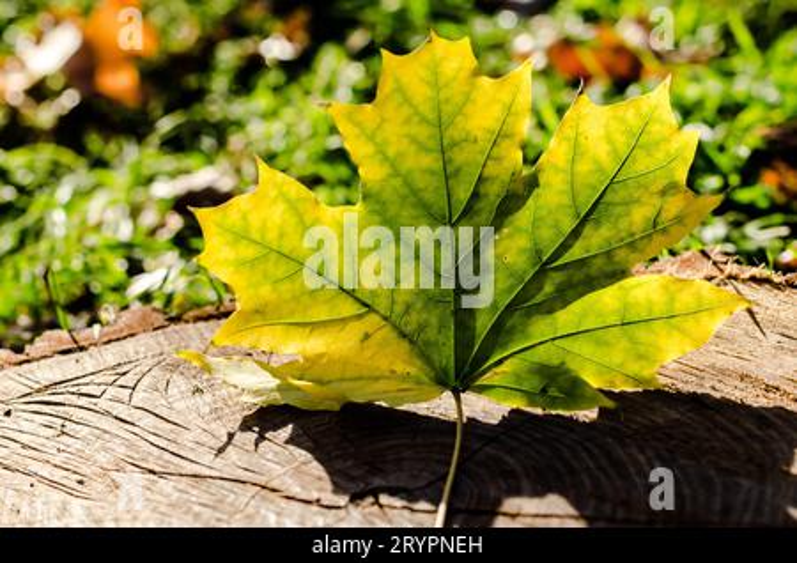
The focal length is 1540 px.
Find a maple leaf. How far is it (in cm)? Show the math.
Pixel: (530, 252)
Edges: (185, 353), (716, 204)
Size in the image = √((716 - 185)² + (353 - 204)²) = 552 px
Real size ≈ 14.8 cm
Distance from the camera = focal length × real size / size in the image = 1540 × 14.8 / 552 = 41.3 cm
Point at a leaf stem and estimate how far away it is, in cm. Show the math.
Pixel: (452, 466)
Edges: (441, 526), (459, 392)
Size in the image = √((459 - 441)² + (526 - 392)²) = 135 px
Real size ≈ 3.4 cm
Distance from the camera = focal length × real size / size in the image = 1540 × 3.4 / 135 = 38.8 cm
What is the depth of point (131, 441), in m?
0.431
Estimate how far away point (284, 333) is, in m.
0.417
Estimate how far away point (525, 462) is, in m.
0.402
